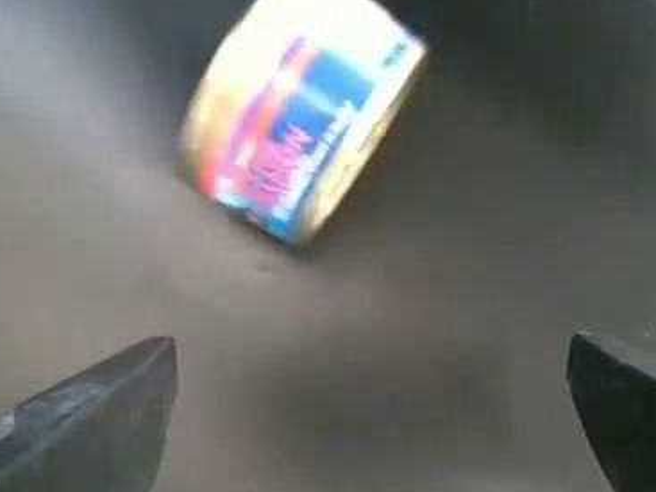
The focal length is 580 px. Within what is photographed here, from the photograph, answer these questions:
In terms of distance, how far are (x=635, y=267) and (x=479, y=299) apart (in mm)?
64

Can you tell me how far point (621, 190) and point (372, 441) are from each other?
0.471 feet

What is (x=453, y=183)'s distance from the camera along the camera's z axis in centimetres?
24.1

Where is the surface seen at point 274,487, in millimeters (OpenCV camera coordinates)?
(-21, 95, 225)

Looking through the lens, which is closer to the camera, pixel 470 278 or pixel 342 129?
pixel 342 129

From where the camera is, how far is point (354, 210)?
0.240 m

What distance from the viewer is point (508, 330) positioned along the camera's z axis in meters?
0.232

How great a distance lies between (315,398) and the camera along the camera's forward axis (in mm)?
230

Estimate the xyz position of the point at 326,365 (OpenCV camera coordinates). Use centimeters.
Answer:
(-0.1, 4.8, 23.1)

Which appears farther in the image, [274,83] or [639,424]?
[274,83]

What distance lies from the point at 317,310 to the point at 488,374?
2.86 inches

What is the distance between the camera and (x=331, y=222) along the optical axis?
240 millimetres

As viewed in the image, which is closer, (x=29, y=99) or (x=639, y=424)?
(x=639, y=424)

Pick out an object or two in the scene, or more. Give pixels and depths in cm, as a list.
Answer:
- loose can (301, 101): 17.2 cm

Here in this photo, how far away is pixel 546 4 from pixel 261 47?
145mm

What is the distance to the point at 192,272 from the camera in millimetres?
238

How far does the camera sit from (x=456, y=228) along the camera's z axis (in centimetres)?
23.8

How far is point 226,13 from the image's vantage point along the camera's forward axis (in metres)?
0.254
